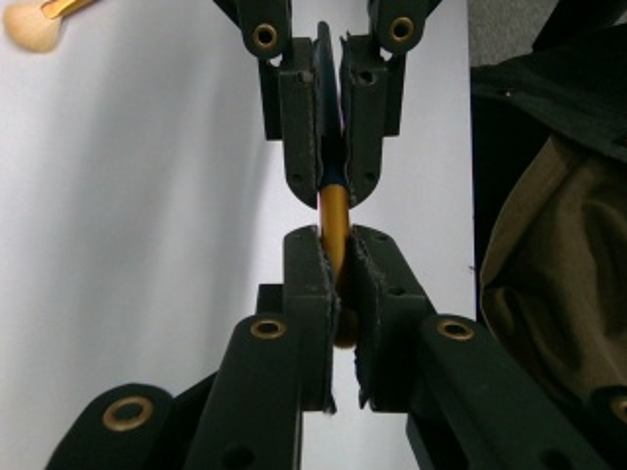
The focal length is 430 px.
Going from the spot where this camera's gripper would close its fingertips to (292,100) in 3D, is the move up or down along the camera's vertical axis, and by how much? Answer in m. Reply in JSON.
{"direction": "up", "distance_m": 0.034}

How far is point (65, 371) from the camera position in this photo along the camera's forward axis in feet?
0.582

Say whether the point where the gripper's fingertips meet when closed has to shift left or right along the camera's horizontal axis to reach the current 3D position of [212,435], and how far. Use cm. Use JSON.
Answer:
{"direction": "left", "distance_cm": 1.8}

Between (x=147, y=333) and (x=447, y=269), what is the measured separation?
0.463ft

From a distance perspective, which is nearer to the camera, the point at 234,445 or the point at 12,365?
the point at 234,445

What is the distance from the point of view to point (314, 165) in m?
0.094

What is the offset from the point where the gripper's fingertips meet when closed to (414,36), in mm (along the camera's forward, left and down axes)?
(-31, -13, -45)

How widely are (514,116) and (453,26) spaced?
0.154 metres

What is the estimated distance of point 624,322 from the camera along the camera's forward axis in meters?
0.263

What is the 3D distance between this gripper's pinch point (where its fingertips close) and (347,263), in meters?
0.017

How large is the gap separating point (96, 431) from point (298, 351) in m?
0.029

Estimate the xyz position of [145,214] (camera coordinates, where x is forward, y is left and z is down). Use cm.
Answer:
(19.5, 7.8, -1.0)

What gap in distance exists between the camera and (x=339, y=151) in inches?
3.96

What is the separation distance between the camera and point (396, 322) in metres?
0.076

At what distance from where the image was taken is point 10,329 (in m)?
0.178

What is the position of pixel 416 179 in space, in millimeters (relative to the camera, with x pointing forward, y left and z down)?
(212, -51, -28)

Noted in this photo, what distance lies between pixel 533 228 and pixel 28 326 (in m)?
0.312

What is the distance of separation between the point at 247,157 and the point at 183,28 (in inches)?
3.10

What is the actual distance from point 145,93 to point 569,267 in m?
0.276

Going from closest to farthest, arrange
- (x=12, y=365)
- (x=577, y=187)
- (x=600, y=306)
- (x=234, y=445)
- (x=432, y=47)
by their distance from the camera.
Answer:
(x=234, y=445) → (x=12, y=365) → (x=432, y=47) → (x=600, y=306) → (x=577, y=187)

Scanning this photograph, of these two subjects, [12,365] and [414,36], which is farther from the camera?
[12,365]

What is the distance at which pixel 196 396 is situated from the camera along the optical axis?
0.214 feet

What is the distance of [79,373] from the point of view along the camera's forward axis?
0.178 meters

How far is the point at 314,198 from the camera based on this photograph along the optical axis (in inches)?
3.87

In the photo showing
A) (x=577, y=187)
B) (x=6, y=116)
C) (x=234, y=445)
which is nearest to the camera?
(x=234, y=445)

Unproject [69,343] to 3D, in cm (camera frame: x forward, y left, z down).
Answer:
(18.0, 10.7, 4.7)

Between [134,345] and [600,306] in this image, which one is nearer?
[134,345]
